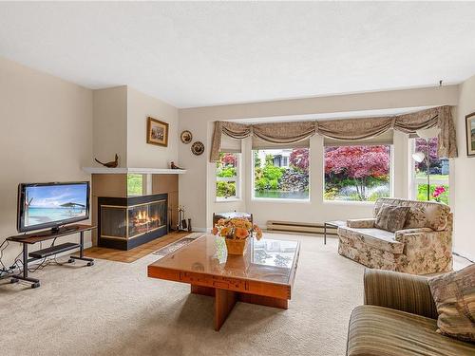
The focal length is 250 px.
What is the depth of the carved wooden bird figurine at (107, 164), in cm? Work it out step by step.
Edge pixels: (94, 160), (118, 156)
Actual span ≈ 37.2 cm
Span in pixels = sqrt((118 - 94)^2 + (160 - 156)^2) = 24 px
Distance = focal length * actual span / span in pixels = 250 * 37.2 / 24 = 387.5 cm
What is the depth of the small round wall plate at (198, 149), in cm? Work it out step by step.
Edge pixels: (197, 140), (197, 156)
Actual span ≈ 30.6 cm
Span in pixels = 156 - 140 = 16 px
Distance = focal length * actual span / span in pixels = 250 * 30.6 / 16 = 478.1 cm
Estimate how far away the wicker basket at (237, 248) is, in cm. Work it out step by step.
Edge pixels: (225, 242), (247, 242)
Actual span ≈ 21.3 cm
Span in pixels = 247 - 225 = 22 px
Distance = focal length * actual span / span in pixels = 250 * 21.3 / 22 = 242.0 cm
